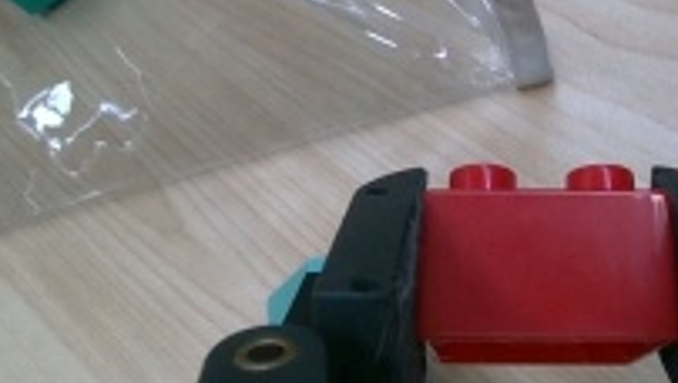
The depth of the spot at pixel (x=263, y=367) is 0.07 m.
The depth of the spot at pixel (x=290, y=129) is 0.20 m.
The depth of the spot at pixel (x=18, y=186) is 0.22 m.
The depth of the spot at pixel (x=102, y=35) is 0.24 m.
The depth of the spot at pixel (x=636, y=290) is 0.09 m.
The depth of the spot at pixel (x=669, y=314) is 0.08 m.
